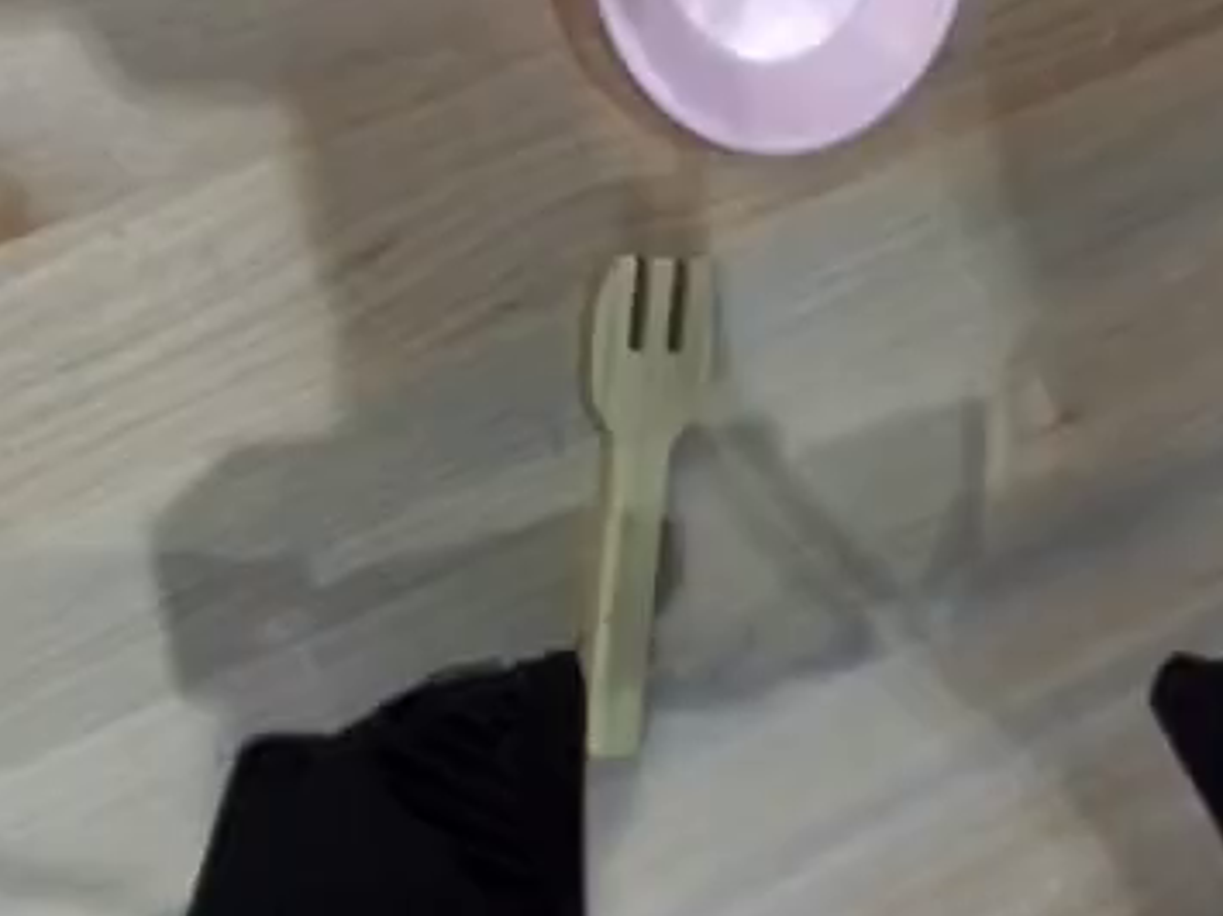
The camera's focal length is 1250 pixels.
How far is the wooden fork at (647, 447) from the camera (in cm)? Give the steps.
Real size ≈ 9.5 cm
Opposite edges: (647, 256), (647, 676)
Size in pixels = 676 - 256 = 420 px
Distance = focal length × real size / size in pixels = 1250 × 9.5 / 420 = 28.3 cm
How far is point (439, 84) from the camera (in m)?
0.236
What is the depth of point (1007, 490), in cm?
31.0
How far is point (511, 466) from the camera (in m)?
0.266
